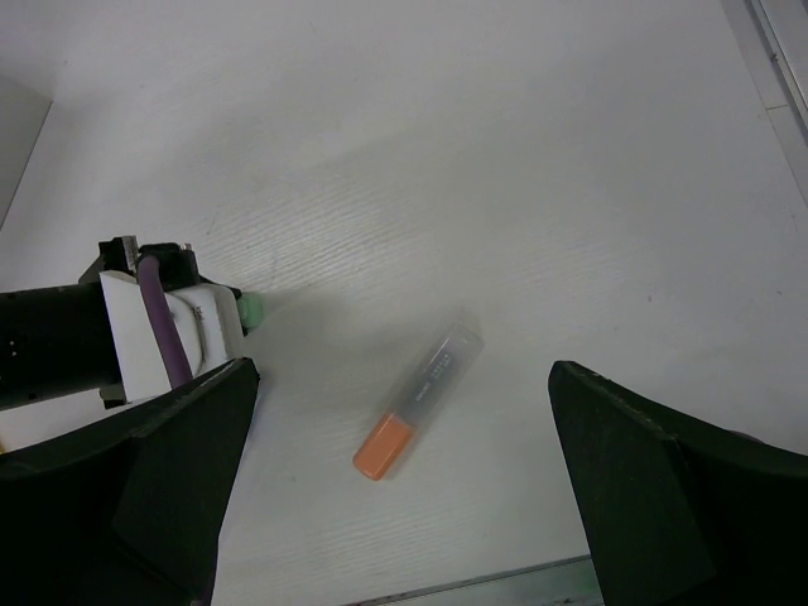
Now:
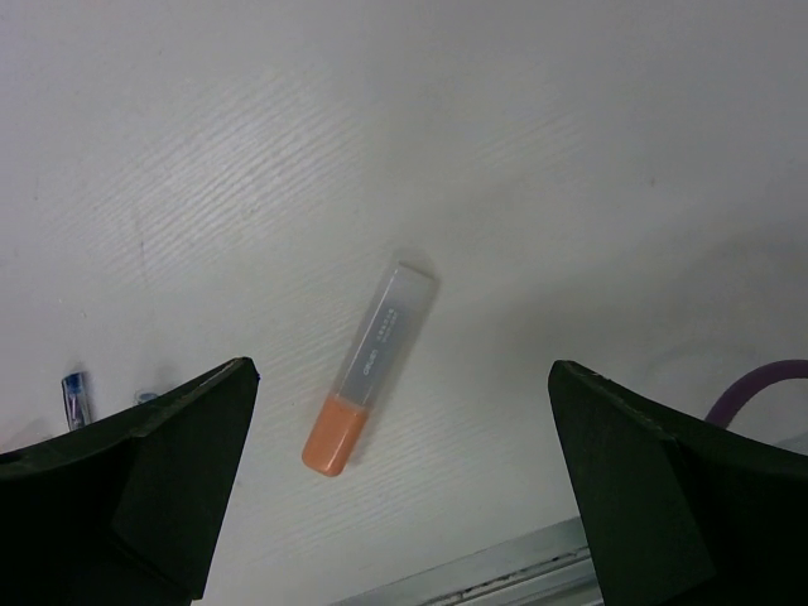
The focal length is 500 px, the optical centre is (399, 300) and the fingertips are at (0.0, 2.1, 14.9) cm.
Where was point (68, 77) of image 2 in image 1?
[257, 160]
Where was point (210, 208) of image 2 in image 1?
[329, 262]
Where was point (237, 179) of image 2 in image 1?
[354, 246]
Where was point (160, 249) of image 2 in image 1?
[286, 283]
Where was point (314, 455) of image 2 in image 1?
[364, 460]
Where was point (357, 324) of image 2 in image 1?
[419, 361]
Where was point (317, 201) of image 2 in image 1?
[407, 270]
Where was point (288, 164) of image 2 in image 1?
[392, 242]
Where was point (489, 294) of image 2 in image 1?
[520, 358]
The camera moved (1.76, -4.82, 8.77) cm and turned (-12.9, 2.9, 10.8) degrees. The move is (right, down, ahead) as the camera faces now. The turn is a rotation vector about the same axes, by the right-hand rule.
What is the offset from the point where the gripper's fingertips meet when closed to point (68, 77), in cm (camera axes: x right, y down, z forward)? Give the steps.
Match in image 1: (257, 160)
Lens distortion: small
With the camera's turn undone = (257, 160) rotated by (12.9, -2.9, -10.8) degrees = (177, 61)
Shift in x = 177 - 68 = 109 px
Pixels from centre = 177 - 399 = -222 px
Depth = (focal length * move right - pixels from centre * move ahead) / shift = (500 * 1.76 - (-222) * 8.77) / 109 = (880 - (-1946.94)) / 109 = 2826.94 / 109 = 25.9 cm
Right of the camera ~ -17.4 cm
Down from the camera ~ -11.8 cm
Offset = (right, down, depth) - fingertips = (-17.4, -11.8, 25.9) - (0.0, 2.1, 14.9) = (-17.4, -13.9, 11.0) cm
Between the fingers? no
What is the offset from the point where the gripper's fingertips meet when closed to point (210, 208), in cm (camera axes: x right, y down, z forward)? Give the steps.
Match in image 1: (329, 262)
Lens distortion: small
With the camera's turn undone = (329, 262) rotated by (12.9, -2.9, -10.8) degrees = (282, 162)
Shift in x = 282 - 210 = 72 px
Pixels from centre = 282 - 399 = -117 px
Depth = (focal length * move right - pixels from centre * move ahead) / shift = (500 * 1.76 - (-117) * 8.77) / 72 = (880 - (-1026.09)) / 72 = 1906.09 / 72 = 26.5 cm
Right of the camera = (x - centre x) * depth / focal length = (210 - 399) * 26.5 / 500 = -10.0 cm
Down from the camera = (y - centre y) * depth / focal length = (208 - 300) * 26.5 / 500 = -4.9 cm
Offset = (right, down, depth) - fingertips = (-10.0, -4.9, 26.5) - (0.0, 2.1, 14.9) = (-10.0, -7.0, 11.6) cm
Between the fingers? no
